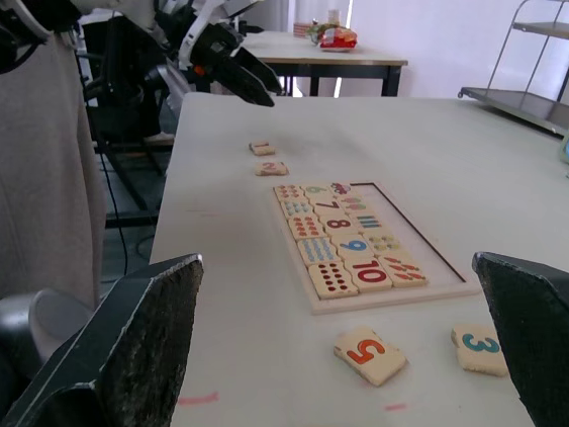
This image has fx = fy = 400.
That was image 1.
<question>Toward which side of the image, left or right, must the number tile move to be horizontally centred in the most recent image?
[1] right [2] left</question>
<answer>2</answer>
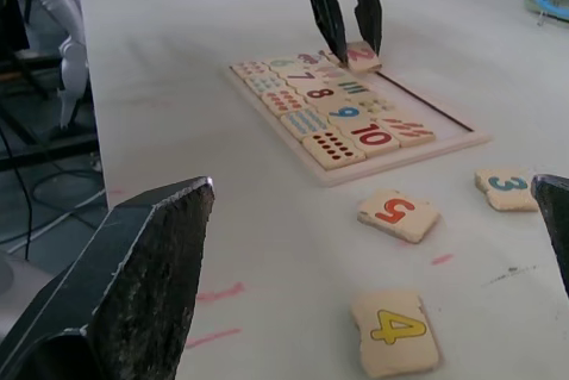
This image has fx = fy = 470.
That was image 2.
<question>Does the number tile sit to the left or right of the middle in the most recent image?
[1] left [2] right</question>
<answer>2</answer>
